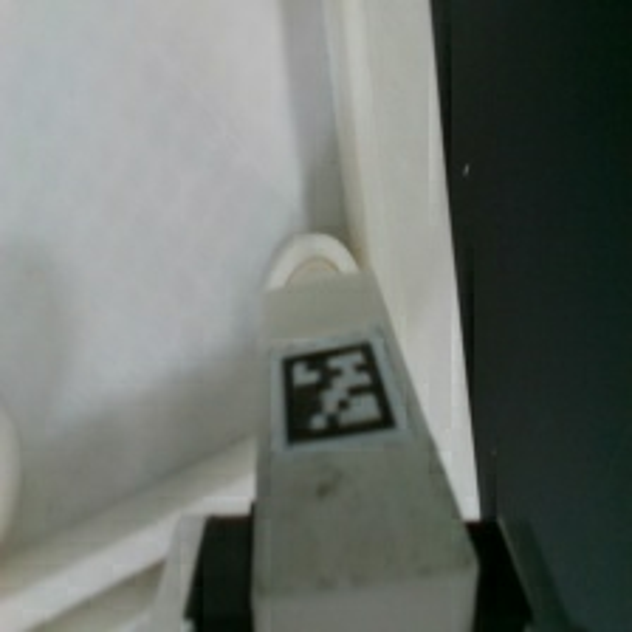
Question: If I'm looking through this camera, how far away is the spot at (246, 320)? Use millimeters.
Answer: It's about 154 millimeters away.

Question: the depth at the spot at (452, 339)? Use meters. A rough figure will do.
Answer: Close to 0.14 meters.

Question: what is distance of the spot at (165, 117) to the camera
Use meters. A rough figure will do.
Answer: Maybe 0.15 meters.

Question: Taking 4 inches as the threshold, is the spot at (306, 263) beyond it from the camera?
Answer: yes

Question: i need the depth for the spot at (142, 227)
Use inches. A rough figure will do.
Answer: That's 6 inches.

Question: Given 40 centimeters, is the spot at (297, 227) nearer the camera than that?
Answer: yes

